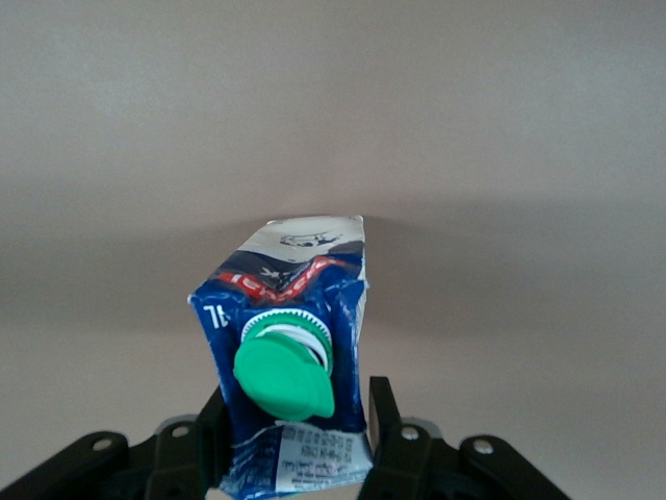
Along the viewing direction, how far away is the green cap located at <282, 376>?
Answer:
roughly 13 centimeters
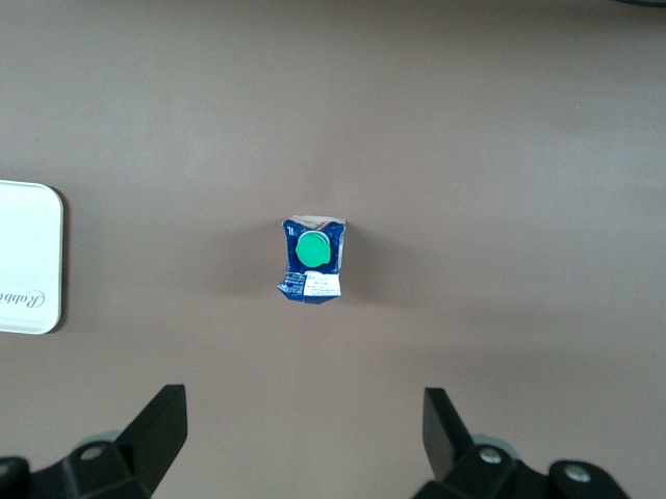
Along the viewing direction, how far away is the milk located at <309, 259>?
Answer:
roughly 38 centimeters
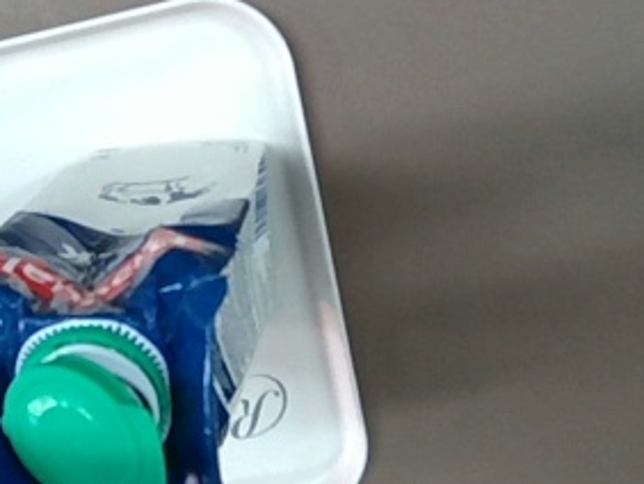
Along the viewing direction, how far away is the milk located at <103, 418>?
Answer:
roughly 16 centimeters
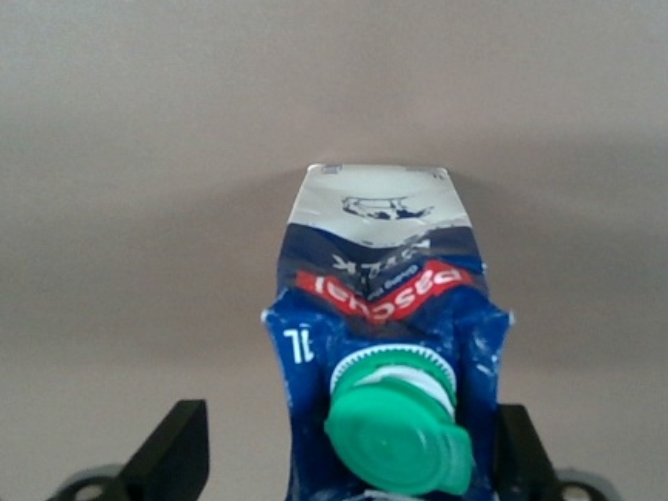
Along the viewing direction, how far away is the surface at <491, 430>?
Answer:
roughly 15 centimeters
